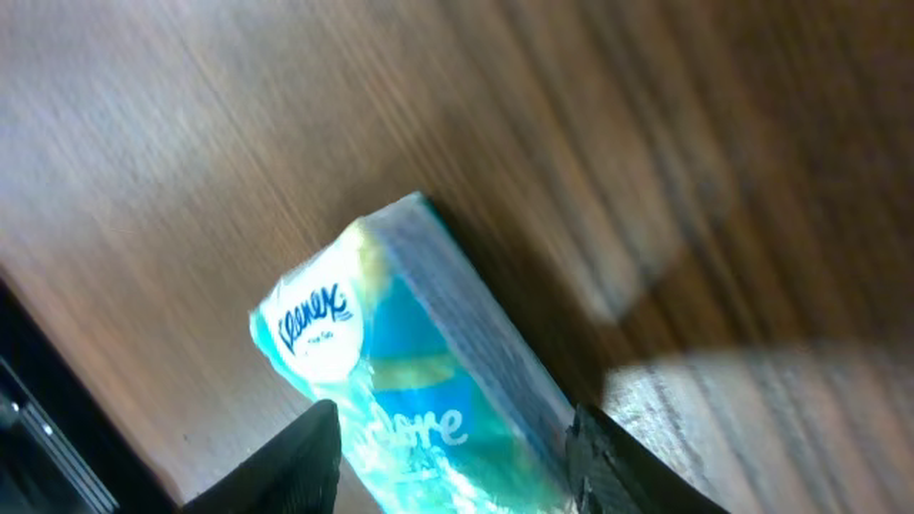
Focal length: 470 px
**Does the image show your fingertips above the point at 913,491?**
yes

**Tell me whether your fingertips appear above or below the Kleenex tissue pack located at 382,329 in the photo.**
below

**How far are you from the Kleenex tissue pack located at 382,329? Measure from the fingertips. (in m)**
about 0.025m

